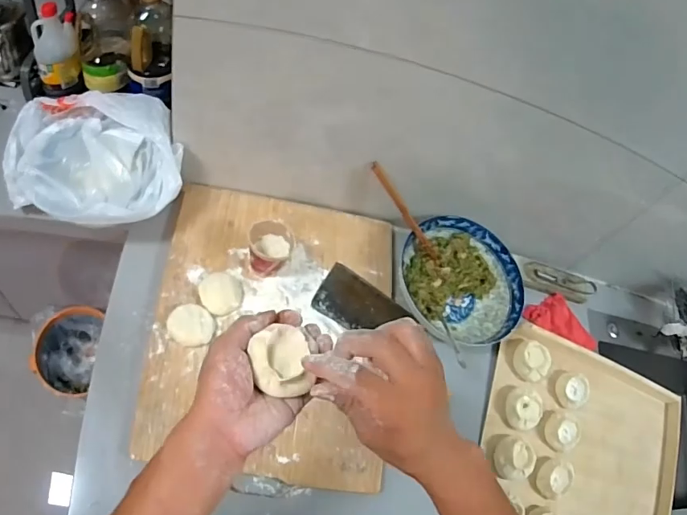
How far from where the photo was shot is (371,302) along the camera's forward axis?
2.601 feet

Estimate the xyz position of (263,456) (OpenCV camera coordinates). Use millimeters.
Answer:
(-107, 271, 629)

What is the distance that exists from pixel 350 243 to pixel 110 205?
39.6 cm

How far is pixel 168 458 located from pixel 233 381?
8.2cm

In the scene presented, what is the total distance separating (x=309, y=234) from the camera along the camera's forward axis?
0.824 meters

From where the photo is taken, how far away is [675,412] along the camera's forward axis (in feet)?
2.907

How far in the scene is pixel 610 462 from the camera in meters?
0.801

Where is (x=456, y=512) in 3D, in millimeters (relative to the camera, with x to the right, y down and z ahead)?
(98, 205, 359)

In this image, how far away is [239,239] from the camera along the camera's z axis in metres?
0.786

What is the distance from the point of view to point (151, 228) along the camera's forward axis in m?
0.762

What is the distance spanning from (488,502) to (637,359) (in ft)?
4.448

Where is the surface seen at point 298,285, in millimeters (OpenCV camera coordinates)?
(-70, 44, 766)

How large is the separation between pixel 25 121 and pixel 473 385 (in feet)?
2.930

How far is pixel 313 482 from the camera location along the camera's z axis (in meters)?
0.640

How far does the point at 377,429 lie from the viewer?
1.175 ft

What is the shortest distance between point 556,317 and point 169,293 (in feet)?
2.316

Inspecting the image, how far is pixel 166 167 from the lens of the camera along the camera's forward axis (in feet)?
2.328

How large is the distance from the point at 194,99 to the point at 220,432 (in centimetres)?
48.3
